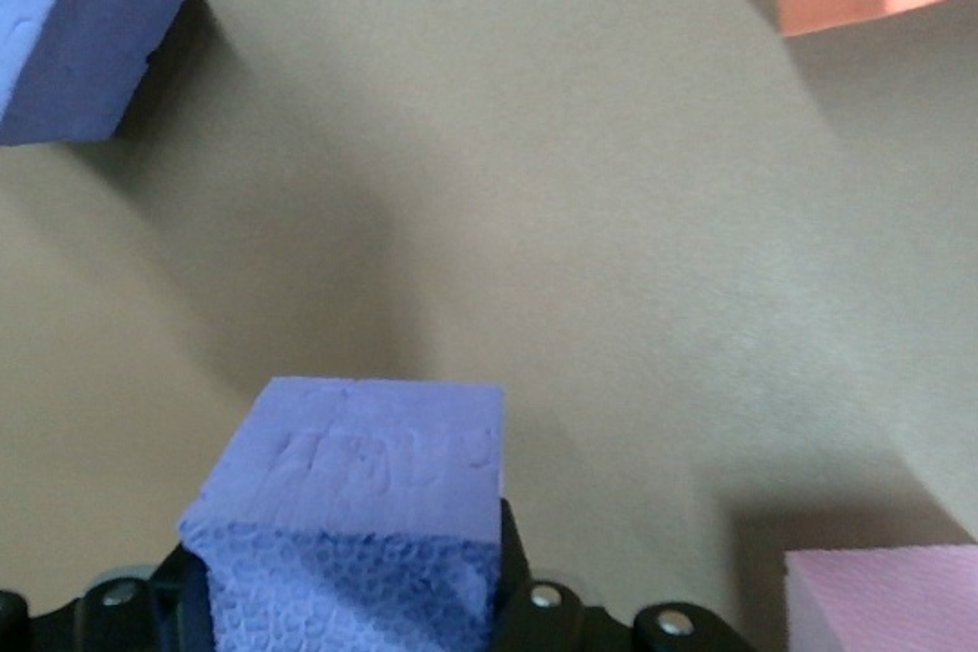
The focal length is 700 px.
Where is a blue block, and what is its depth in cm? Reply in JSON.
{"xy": [345, 518], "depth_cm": 12.8}
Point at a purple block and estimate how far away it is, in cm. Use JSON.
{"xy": [882, 622], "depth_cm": 20.2}
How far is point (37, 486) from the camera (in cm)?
27.3
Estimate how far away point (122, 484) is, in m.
0.267
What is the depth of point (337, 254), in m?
0.230
